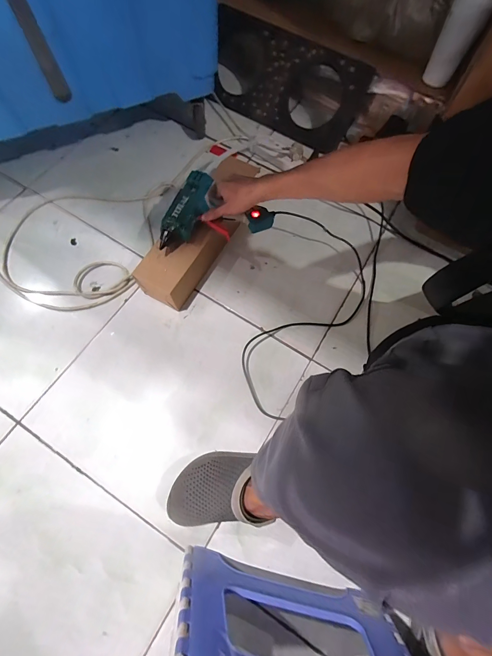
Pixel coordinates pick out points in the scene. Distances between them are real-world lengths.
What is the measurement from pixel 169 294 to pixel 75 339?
0.218 metres

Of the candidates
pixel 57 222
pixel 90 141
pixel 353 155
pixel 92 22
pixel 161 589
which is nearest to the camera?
pixel 353 155

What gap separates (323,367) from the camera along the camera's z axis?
61.0 centimetres

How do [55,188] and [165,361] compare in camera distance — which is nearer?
[165,361]

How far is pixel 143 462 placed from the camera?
0.538 meters

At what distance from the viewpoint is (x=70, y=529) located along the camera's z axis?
1.616 feet

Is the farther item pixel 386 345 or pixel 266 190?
pixel 386 345

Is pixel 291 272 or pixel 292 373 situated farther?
pixel 291 272

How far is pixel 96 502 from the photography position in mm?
507

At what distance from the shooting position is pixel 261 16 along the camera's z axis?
0.748m

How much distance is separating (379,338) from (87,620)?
697mm

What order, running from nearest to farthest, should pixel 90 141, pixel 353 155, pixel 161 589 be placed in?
pixel 353 155, pixel 161 589, pixel 90 141

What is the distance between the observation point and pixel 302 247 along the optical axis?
0.716 meters

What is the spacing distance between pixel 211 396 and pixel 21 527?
1.218ft

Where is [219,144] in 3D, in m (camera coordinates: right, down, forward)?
(-0.072, -0.492, 0.799)

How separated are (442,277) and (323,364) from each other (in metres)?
0.272

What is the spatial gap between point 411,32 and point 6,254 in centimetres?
106.1

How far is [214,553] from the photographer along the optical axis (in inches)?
19.07

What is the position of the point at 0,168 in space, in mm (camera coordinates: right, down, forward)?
(-610, -397, 740)

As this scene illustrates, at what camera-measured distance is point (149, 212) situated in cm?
71.7

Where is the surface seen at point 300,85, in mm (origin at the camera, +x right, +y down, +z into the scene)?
(155, -692, 849)

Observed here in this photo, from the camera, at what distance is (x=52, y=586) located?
0.466 m

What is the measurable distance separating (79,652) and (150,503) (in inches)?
8.26
